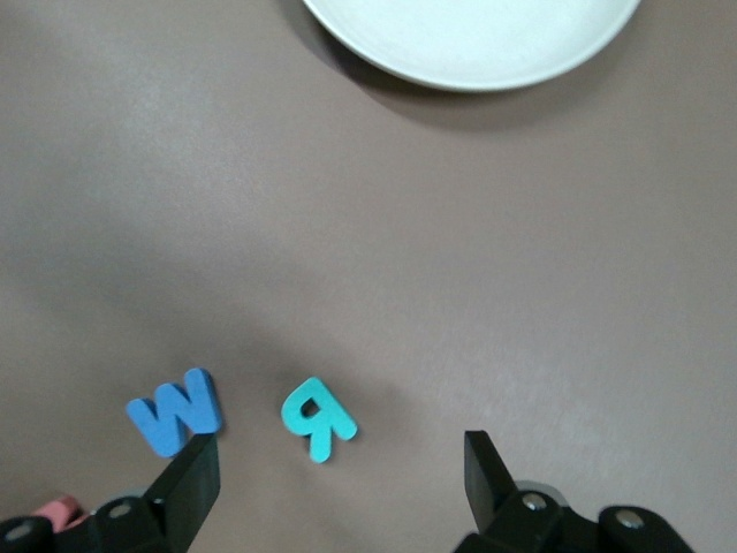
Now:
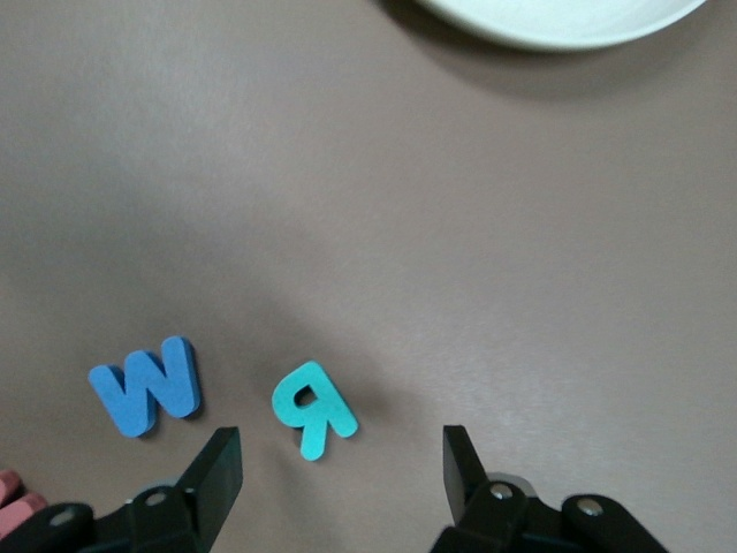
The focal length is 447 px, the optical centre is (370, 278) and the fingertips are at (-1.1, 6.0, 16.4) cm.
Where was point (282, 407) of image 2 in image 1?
[291, 419]
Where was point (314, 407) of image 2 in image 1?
[319, 416]
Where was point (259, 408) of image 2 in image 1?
[272, 422]
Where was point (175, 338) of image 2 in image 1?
[195, 369]
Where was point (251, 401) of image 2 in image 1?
[264, 416]
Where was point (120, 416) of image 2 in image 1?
[155, 440]
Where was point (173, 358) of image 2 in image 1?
[195, 387]
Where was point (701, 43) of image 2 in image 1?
[618, 70]
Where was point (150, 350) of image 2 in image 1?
[175, 382]
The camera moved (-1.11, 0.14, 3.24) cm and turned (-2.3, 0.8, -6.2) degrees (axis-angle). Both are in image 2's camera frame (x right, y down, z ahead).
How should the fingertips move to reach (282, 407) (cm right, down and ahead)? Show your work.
In image 1: (291, 419)
Lens distortion: small
With the camera's turn undone = (291, 419) rotated by (2.3, -0.8, 6.2) degrees = (272, 390)
Disparity in y = 390 - 407 = -17 px
Pixels from centre = 390 - 278 = 112 px
Depth = (focal length * move down - pixels from centre * move ahead) / disparity = (447 * 0.14 - 112 * 3.24) / (-17) = (62.58 - 362.88) / (-17) = -300.3 / (-17) = 17.7 cm
Right of the camera = (x - centre x) * depth / focal length = (282 - 370) * 17.7 / 447 = -3.5 cm
Down from the camera = (y - centre y) * depth / focal length = (407 - 278) * 17.7 / 447 = 5.1 cm
Offset = (right, down, depth) - fingertips = (-3.5, 5.1, 17.7) - (-1.1, 6.0, 16.4) = (-2.4, -0.9, 1.3) cm
Between the fingers? maybe
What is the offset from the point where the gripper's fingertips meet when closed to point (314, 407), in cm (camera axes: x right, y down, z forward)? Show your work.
In image 1: (319, 416)
Lens distortion: small
With the camera's turn undone = (319, 416) rotated by (2.3, -0.8, 6.2) degrees = (300, 390)
Disparity in y = 390 - 407 = -17 px
Pixels from centre = 390 - 278 = 112 px
Depth = (focal length * move down - pixels from centre * move ahead) / disparity = (447 * 0.14 - 112 * 3.24) / (-17) = (62.58 - 362.88) / (-17) = -300.3 / (-17) = 17.7 cm
Right of the camera = (x - centre x) * depth / focal length = (314 - 370) * 17.7 / 447 = -2.2 cm
Down from the camera = (y - centre y) * depth / focal length = (407 - 278) * 17.7 / 447 = 5.1 cm
Offset = (right, down, depth) - fingertips = (-2.2, 5.1, 17.7) - (-1.1, 6.0, 16.4) = (-1.1, -0.9, 1.3) cm
Between the fingers? maybe
